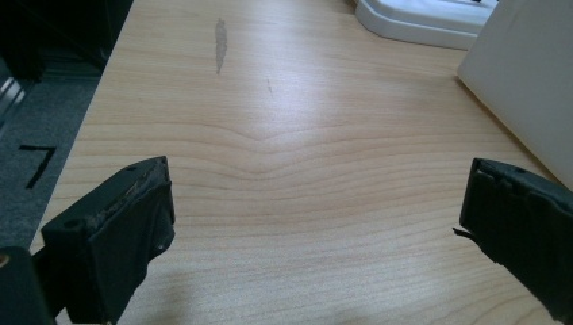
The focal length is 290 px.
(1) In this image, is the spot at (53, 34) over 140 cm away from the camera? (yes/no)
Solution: no
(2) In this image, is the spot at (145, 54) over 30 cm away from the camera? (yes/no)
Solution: no
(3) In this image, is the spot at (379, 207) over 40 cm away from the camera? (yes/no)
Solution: no
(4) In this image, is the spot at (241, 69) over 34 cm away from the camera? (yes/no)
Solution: no
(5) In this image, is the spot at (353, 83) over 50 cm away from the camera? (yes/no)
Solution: no
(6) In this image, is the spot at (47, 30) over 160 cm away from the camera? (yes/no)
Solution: no
